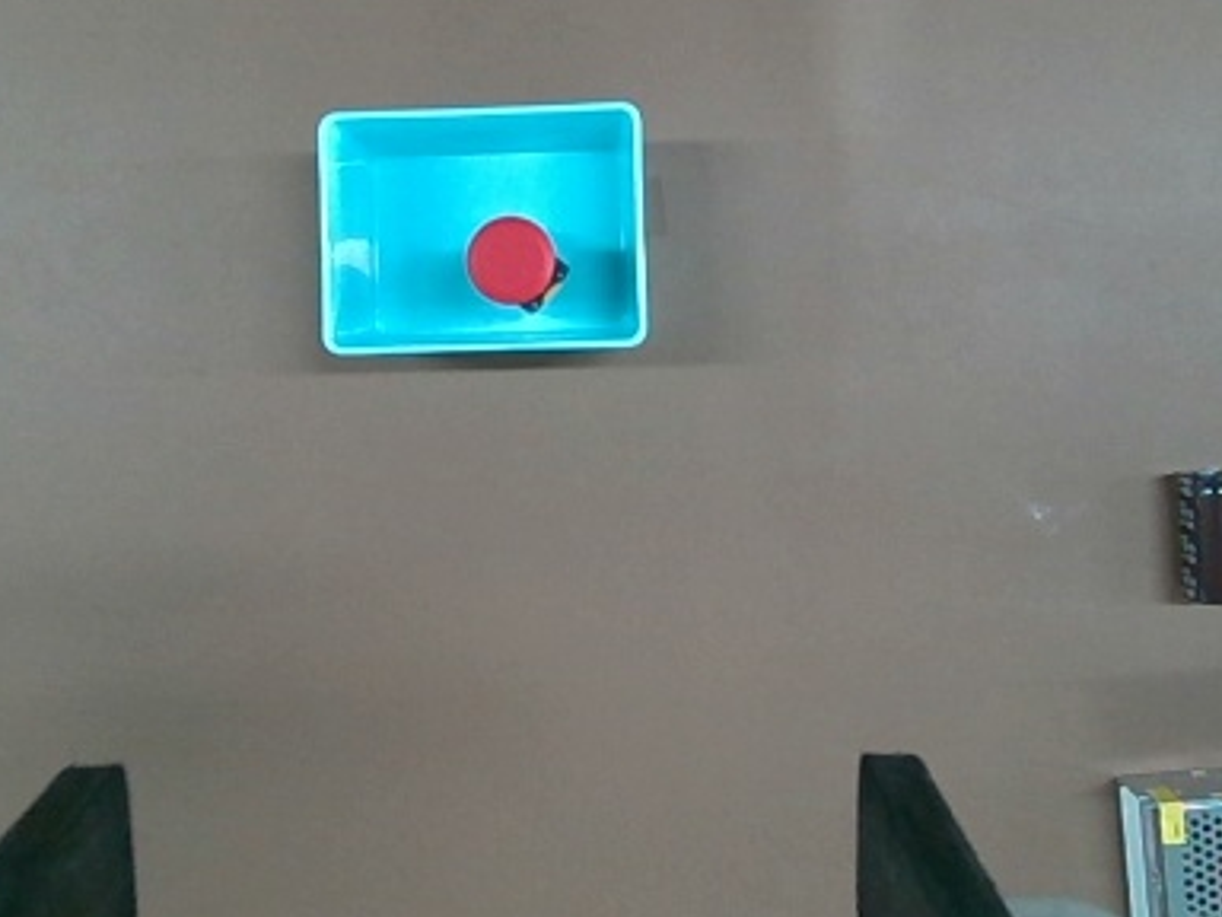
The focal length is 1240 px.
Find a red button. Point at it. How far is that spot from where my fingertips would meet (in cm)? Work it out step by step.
Where the fingertips would meet: at (502, 789), depth ≈ 16.4 cm
Red button: at (510, 253), depth ≈ 53.5 cm
Ahead = object depth - fingertip depth = 53.5 - 16.4 = 37.1 cm
Right of the fingertips ≈ -1.9 cm
Down from the fingertips ≈ -9.2 cm
Total distance = √(ahead² + right² + down²) = √(37.1² + (-1.9)² + (-9.2)²) = 38.3 cm
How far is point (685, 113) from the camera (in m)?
0.61
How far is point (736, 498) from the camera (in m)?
0.61
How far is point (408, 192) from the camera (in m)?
0.62
